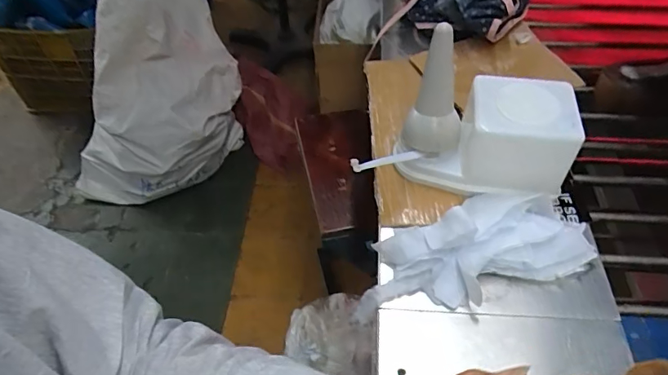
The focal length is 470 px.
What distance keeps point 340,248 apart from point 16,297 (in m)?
1.166

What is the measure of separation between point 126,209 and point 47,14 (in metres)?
0.650

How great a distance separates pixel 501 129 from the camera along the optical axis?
1.615 feet

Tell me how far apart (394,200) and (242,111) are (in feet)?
4.106

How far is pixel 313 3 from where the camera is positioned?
7.185ft

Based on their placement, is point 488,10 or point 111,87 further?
point 111,87

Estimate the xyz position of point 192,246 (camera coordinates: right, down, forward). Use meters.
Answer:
(-0.448, 0.187, 1.496)

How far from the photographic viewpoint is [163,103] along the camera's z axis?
135.6 centimetres

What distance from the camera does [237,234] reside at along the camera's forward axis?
1.509 metres

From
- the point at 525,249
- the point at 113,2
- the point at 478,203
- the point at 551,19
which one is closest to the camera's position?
the point at 525,249

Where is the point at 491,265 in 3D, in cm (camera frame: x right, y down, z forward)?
(16.0, 7.9, 48.2)

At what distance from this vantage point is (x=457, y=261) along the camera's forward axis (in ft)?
1.591

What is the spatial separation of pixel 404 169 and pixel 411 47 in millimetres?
346

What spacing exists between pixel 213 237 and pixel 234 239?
68mm

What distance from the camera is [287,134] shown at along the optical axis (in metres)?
1.702

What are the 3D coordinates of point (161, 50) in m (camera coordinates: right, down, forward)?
(-0.503, -0.401, 1.378)

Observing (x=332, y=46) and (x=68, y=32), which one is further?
(x=68, y=32)

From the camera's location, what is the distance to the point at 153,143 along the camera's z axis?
4.603ft

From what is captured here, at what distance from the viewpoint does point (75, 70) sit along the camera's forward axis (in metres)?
1.635

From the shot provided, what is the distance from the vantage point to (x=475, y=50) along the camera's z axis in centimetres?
72.7

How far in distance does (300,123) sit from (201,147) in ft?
1.902

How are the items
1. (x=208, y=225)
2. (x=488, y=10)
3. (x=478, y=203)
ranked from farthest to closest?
(x=208, y=225) → (x=488, y=10) → (x=478, y=203)

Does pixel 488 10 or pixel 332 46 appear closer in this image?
pixel 488 10
